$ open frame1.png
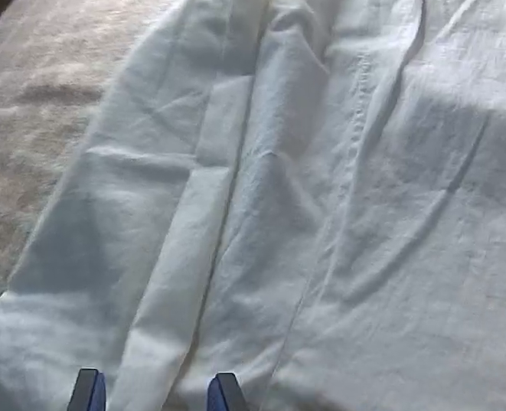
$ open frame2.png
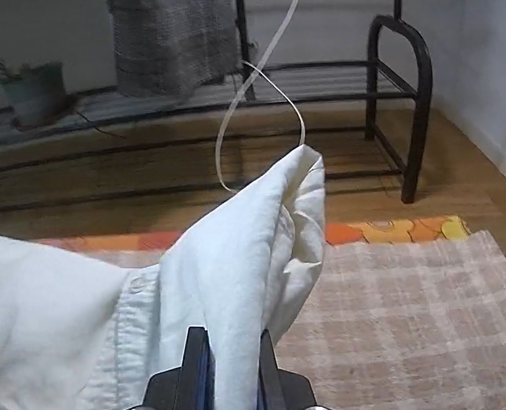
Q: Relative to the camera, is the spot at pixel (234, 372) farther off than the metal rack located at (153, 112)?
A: No
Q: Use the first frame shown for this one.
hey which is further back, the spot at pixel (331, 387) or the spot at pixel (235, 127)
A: spot at pixel (235, 127)
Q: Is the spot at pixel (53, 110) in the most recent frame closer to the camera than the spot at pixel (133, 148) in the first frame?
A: No
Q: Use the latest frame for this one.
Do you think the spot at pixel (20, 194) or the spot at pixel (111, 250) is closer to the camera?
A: spot at pixel (111, 250)
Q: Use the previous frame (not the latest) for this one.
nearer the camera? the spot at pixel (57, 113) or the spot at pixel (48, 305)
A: spot at pixel (48, 305)
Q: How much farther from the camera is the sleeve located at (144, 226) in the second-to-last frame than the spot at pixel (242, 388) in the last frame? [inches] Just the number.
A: 3.7
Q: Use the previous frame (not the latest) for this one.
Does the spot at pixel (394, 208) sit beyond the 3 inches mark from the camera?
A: Yes
